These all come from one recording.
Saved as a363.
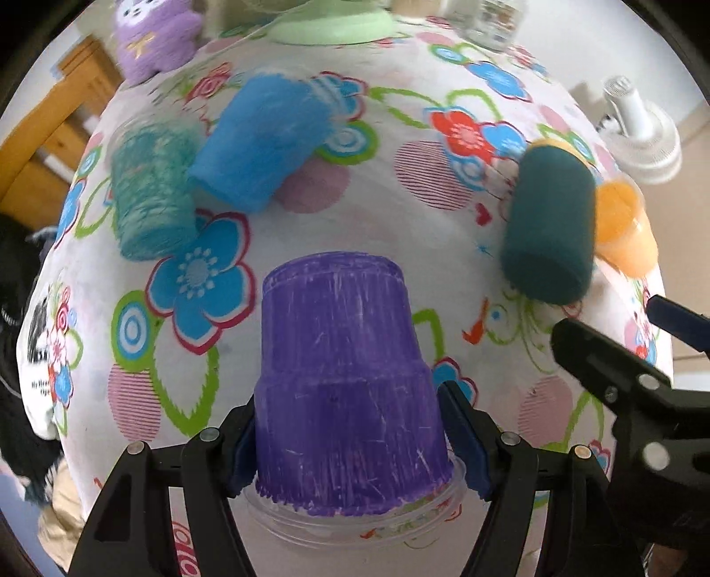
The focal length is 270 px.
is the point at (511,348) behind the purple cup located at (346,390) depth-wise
yes

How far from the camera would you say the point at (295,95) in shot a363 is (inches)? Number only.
4.2

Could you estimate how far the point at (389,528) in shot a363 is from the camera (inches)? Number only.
5.1

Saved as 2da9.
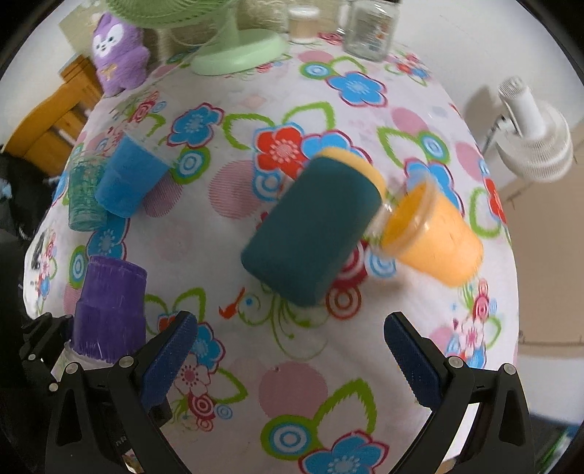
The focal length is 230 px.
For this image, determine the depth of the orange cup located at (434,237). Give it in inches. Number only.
4.8

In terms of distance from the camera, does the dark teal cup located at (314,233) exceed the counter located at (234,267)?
no

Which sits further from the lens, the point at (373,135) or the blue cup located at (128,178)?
point at (373,135)

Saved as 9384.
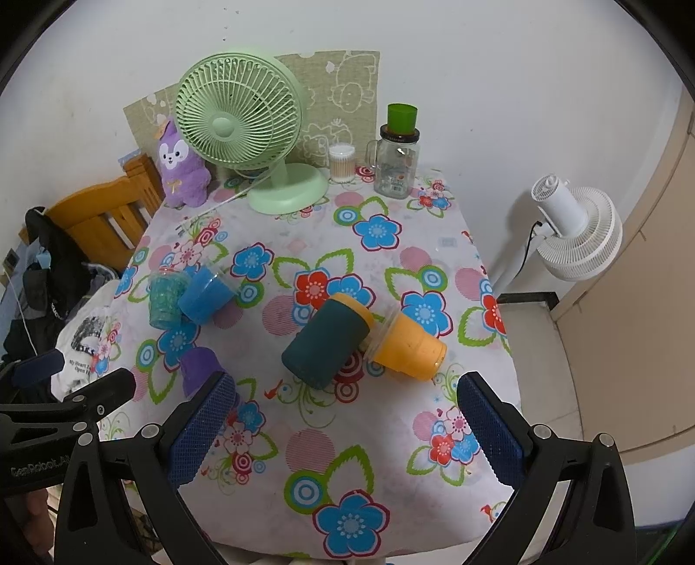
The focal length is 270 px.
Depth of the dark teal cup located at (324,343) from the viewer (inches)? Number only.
11.6

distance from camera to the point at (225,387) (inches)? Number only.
4.0

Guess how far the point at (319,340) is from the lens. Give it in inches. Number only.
11.6

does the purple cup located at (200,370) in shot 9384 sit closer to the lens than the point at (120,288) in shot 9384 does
yes

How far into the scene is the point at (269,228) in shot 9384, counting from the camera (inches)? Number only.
18.6

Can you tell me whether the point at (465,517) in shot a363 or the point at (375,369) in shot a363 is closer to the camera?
point at (375,369) in shot a363

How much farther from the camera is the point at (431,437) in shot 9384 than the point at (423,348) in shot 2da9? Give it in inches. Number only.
8.1

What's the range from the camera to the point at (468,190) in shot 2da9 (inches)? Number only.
7.8

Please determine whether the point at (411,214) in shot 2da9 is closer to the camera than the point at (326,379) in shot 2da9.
yes

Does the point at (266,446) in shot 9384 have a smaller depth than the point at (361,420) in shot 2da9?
no

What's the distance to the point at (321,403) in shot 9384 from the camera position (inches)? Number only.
12.1

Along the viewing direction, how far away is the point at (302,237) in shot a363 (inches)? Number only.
6.3

